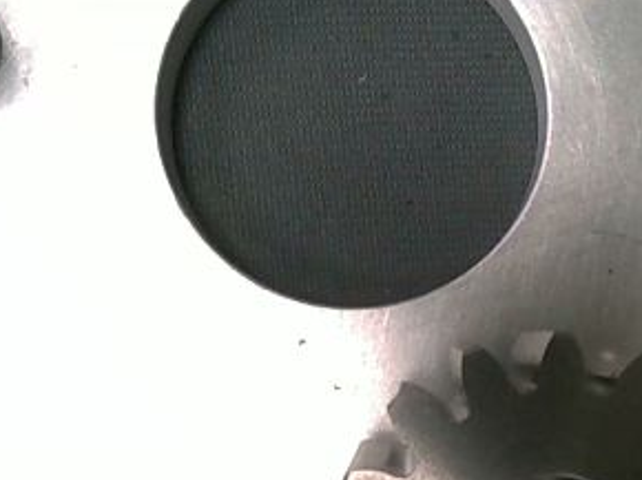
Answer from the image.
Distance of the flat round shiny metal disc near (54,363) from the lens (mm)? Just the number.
111
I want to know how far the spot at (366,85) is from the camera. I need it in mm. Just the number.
118
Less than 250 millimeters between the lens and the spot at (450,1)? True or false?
true
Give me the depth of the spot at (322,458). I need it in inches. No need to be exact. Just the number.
4
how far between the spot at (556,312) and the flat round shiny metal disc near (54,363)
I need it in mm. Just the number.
63
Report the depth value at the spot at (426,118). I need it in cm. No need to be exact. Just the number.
12
